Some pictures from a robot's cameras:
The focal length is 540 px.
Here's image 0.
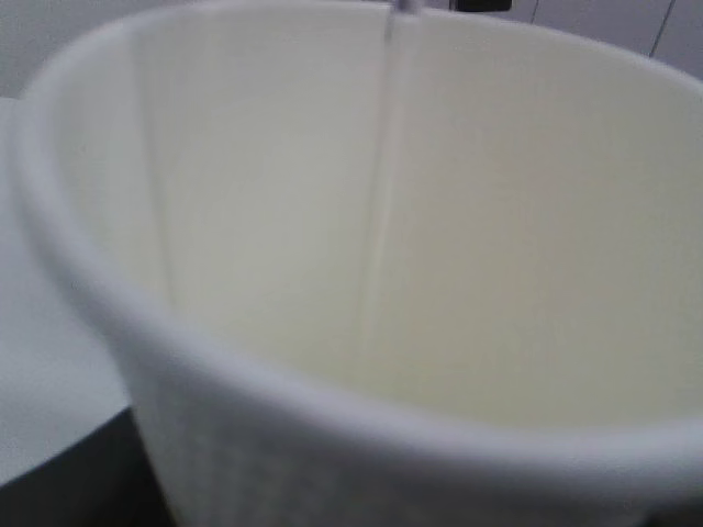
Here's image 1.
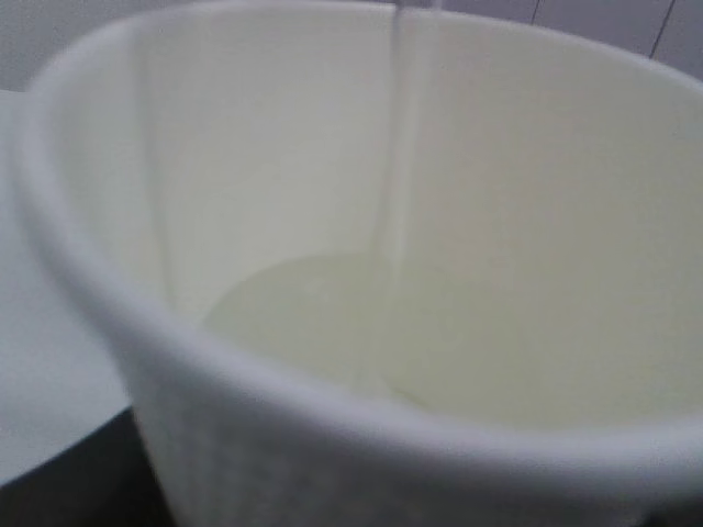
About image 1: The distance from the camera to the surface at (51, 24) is 55.5 cm.
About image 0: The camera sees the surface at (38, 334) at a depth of 25.6 cm.
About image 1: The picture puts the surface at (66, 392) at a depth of 22.7 cm.
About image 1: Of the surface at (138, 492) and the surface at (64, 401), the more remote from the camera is the surface at (64, 401).
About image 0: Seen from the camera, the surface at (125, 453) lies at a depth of 8.2 cm.
